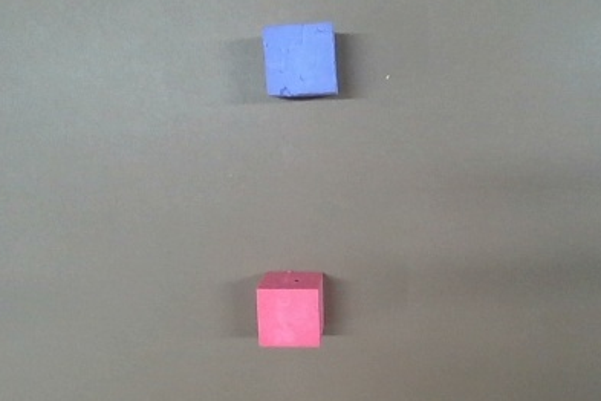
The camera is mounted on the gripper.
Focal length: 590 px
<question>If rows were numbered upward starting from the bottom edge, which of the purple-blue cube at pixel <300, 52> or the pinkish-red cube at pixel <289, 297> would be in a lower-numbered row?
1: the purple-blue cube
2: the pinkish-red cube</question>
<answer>2: the pinkish-red cube</answer>
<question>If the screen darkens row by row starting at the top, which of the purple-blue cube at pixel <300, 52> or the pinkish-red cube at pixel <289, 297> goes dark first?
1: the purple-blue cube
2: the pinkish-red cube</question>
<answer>1: the purple-blue cube</answer>
